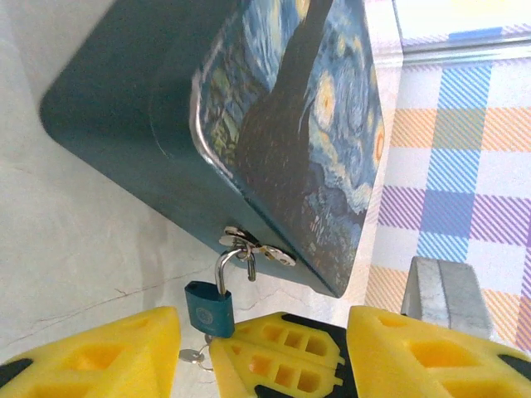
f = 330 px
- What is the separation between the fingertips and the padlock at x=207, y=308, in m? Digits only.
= 0.072
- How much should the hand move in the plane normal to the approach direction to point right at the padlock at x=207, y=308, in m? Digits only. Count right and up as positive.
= [-0.026, -0.044]
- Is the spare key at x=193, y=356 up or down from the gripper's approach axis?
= down
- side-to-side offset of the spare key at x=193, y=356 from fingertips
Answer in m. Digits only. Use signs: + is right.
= -0.041
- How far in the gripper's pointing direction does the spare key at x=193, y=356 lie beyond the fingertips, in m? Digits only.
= 0.067
